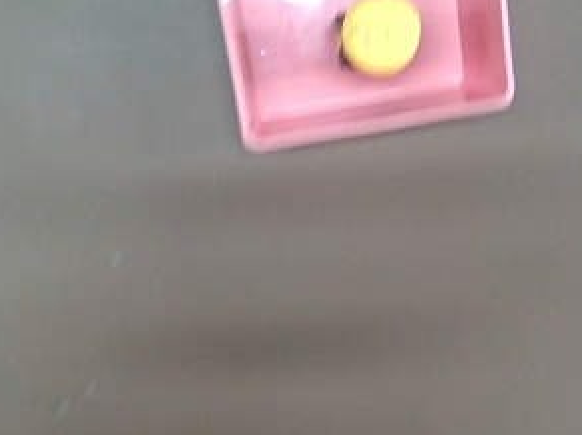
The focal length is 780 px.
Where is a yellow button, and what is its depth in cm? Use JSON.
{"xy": [382, 23], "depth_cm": 38.4}
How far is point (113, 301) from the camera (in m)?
0.507
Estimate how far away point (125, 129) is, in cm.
47.4
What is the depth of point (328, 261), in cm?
50.3
